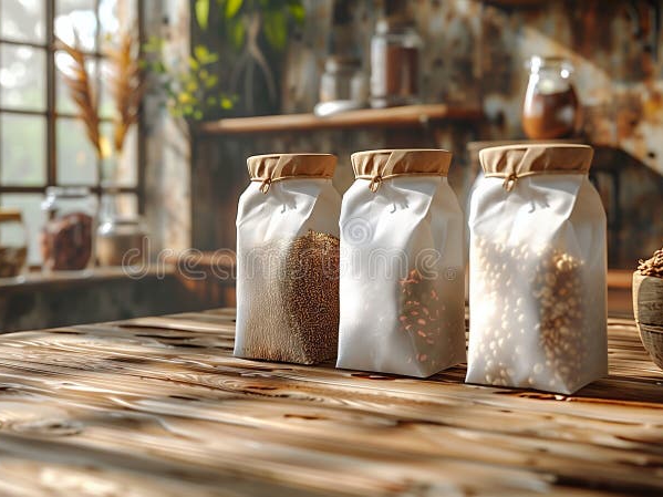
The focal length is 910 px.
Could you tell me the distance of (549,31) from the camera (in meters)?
2.99

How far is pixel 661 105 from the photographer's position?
2.85m

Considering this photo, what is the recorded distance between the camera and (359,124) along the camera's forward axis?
3.05 m

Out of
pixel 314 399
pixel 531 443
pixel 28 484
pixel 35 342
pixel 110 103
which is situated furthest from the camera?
pixel 110 103

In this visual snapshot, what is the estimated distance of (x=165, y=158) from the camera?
343 centimetres

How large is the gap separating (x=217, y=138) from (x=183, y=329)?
2322mm

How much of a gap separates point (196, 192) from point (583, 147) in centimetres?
272

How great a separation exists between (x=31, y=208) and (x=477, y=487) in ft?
9.29

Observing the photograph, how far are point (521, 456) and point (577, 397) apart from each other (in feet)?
0.65

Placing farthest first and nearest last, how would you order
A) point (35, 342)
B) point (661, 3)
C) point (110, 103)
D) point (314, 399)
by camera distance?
point (110, 103), point (661, 3), point (35, 342), point (314, 399)

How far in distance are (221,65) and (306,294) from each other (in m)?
2.66

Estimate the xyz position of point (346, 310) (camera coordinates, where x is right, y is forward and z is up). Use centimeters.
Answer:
(2, 90, -6)

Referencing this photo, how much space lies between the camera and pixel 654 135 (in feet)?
9.41

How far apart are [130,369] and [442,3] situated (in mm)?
2499

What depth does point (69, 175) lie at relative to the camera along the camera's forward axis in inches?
128

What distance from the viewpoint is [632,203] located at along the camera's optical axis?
2911 mm

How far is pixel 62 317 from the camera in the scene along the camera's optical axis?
2.81 metres

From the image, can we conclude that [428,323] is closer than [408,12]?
Yes

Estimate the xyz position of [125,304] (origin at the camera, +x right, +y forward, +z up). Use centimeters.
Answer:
(-70, 304, -19)

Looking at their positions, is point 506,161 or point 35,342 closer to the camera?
point 506,161

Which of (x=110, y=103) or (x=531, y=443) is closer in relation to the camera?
(x=531, y=443)

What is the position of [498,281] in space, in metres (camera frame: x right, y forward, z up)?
(0.15, 0.81, -0.03)

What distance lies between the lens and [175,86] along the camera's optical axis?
11.1 feet
